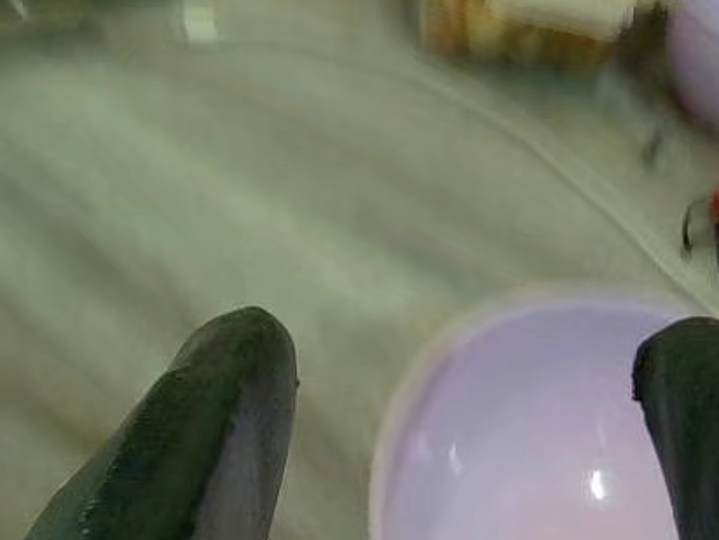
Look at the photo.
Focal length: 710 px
Query: Less than 0.07 meters between the lens and pixel (475,387)?
Result: Nope
Query: Is pixel (676,65) nearer to the camera than pixel (259,331), or the other way round?
Result: Pixel (259,331)
Query: nearer the camera? pixel (711,191) or pixel (182,364)
Result: Pixel (182,364)
